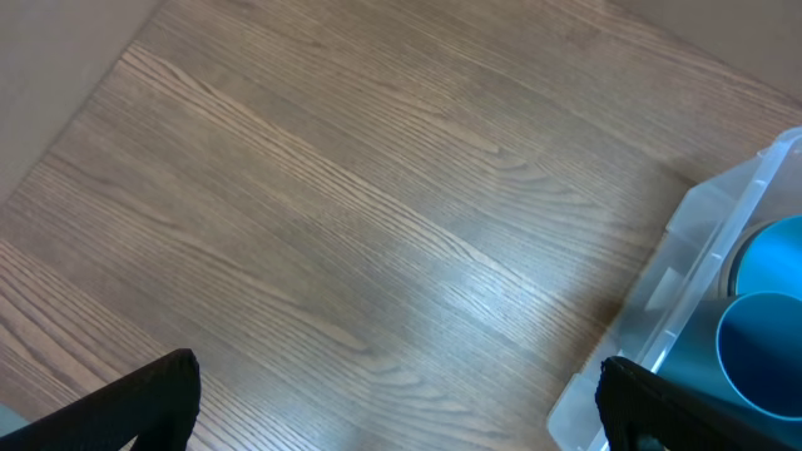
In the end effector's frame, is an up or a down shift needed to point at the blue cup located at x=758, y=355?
down

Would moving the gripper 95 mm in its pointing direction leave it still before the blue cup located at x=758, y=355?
yep

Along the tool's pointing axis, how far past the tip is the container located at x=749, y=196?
263 mm

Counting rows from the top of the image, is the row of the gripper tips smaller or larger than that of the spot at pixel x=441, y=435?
smaller

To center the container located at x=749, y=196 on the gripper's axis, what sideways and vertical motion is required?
right 308 mm; down 60 mm

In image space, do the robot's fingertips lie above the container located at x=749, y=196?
nope

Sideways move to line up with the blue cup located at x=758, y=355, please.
right 323 mm

